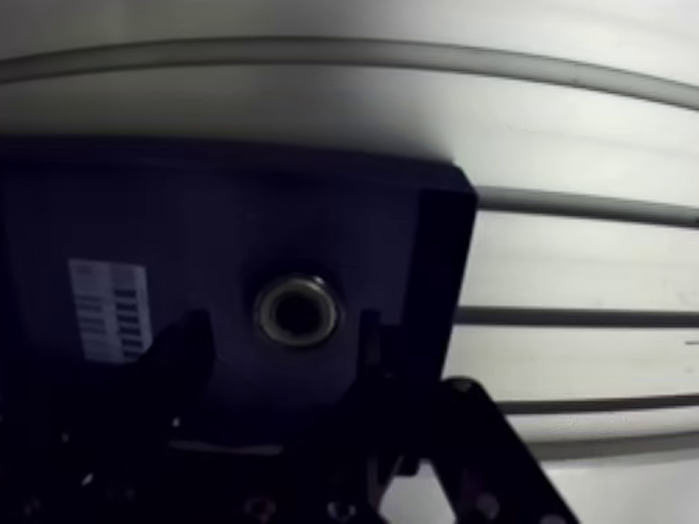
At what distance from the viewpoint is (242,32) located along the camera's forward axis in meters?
0.168

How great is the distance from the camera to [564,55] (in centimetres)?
16.7

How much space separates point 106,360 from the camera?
0.720 ft

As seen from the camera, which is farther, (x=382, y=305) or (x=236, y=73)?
(x=382, y=305)

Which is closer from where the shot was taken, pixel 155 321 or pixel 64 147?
pixel 64 147

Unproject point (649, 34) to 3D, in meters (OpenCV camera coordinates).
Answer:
(0.108, -0.085, 0.160)

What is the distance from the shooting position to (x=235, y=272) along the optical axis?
200 millimetres

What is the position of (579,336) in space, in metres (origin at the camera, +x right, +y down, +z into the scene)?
(0.100, 0.032, 0.216)

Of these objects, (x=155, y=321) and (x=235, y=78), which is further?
(x=155, y=321)

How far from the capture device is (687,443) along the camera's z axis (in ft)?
0.789

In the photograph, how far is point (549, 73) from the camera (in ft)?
0.570

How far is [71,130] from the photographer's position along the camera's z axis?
0.183 metres

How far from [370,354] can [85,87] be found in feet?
0.468

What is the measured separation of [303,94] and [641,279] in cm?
15.6

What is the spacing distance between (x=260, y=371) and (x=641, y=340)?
17.1 cm

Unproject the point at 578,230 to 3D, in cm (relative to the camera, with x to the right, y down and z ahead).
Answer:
(8.9, -1.3, 19.5)

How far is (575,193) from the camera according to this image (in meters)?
0.190

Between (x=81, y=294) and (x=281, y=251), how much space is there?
91mm

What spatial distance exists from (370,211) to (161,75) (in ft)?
0.297

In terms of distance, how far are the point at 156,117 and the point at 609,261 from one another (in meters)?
0.185

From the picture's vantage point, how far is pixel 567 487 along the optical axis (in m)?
0.248
